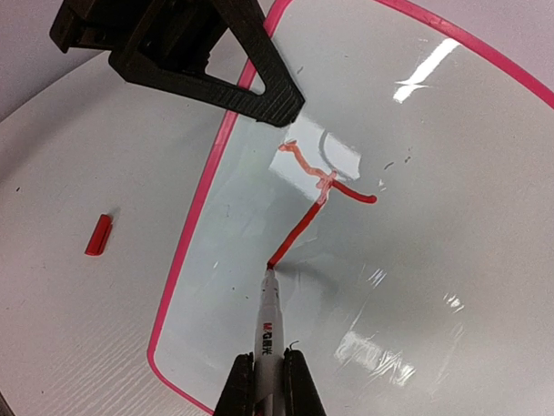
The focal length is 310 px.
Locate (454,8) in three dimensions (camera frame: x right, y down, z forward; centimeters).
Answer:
(27.3, -30.4, 35.8)

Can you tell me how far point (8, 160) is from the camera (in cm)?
29.0

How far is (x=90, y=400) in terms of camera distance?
0.667ft

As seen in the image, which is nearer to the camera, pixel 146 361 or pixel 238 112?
pixel 238 112

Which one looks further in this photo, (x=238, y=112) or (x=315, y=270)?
(x=315, y=270)

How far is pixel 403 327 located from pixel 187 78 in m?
0.160

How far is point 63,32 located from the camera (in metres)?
0.098

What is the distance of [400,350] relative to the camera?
15.0 centimetres

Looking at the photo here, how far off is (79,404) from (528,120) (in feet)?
1.197

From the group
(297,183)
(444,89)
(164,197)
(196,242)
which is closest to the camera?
(444,89)

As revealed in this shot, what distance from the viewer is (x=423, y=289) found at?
0.139m

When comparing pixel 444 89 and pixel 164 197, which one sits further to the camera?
pixel 164 197

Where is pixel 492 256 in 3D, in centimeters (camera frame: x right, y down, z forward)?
(10.3, 2.3, 12.4)

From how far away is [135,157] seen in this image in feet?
1.034

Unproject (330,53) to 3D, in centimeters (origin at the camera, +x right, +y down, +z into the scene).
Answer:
(2.3, -6.5, 12.0)

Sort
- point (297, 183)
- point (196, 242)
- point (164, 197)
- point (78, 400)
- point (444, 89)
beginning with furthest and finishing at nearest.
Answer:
point (164, 197) > point (78, 400) > point (196, 242) > point (297, 183) > point (444, 89)

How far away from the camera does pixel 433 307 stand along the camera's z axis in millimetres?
140

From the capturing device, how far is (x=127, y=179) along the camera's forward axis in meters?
0.301

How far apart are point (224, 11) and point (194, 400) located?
250 millimetres

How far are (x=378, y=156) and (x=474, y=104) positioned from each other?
49 mm

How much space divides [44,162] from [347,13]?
358 millimetres

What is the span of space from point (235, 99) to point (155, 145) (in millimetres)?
230

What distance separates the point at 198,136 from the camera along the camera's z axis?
33.6cm
